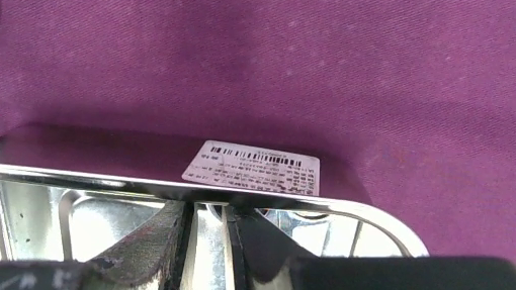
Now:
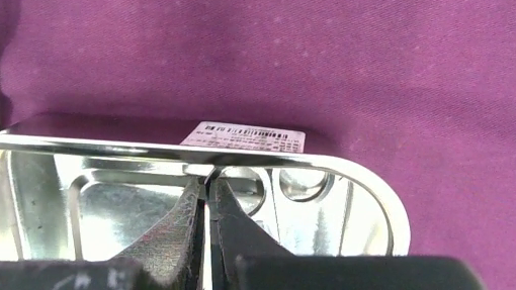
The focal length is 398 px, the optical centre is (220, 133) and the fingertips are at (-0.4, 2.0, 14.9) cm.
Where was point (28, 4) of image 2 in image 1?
[9, 2]
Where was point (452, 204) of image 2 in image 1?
[474, 224]
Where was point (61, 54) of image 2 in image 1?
[48, 58]
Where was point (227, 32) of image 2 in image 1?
[234, 38]
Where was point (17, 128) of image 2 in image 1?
[1, 145]
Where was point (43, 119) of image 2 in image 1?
[30, 133]
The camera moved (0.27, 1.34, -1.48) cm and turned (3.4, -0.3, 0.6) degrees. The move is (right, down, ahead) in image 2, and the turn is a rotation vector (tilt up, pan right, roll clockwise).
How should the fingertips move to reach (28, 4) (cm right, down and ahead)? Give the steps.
Same point in image 1: (9, 2)
Lens distortion: small
Without the rotation = (9, 2) rotated by (-3.4, 0.3, -0.6) degrees = (14, 30)
Parallax in y = 30 - 4 = 26 px
Pixels from centre = 30 - 133 = -103 px
Depth = (focal length × move down - pixels from centre × move ahead) / parallax = (398 × 1.34 - (-103) × (-1.48)) / 26 = (533.32 - 152.44) / 26 = 380.88 / 26 = 14.6 cm
Right of the camera = (x - centre x) × depth / focal length = (28 - 220) × 14.6 / 398 = -7.0 cm
Down from the camera = (y - centre y) × depth / focal length = (4 - 133) × 14.6 / 398 = -4.7 cm
Offset = (right, down, depth) - fingertips = (-7.0, -4.7, 14.6) - (-0.4, 2.0, 14.9) = (-6.6, -6.7, -0.3) cm
Would the fingertips close on that exact spot? no
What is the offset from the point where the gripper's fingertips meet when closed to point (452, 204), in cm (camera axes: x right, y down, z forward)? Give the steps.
Same point in image 1: (474, 224)
Lens distortion: small
Without the rotation = (474, 224) rotated by (-3.4, 0.3, -0.6) degrees = (482, 247)
Parallax in y = 247 - 204 = 43 px
Pixels from centre = 247 - 133 = 114 px
Depth = (focal length × move down - pixels from centre × move ahead) / parallax = (398 × 1.34 - 114 × (-1.48)) / 43 = (533.32 - (-168.72)) / 43 = 702.04 / 43 = 16.3 cm
Right of the camera = (x - centre x) × depth / focal length = (452 - 220) × 16.3 / 398 = 9.5 cm
Down from the camera = (y - centre y) × depth / focal length = (204 - 133) × 16.3 / 398 = 2.9 cm
Offset = (right, down, depth) - fingertips = (9.5, 2.9, 16.3) - (-0.4, 2.0, 14.9) = (9.9, 0.9, 1.4) cm
Would the fingertips close on that exact spot? no
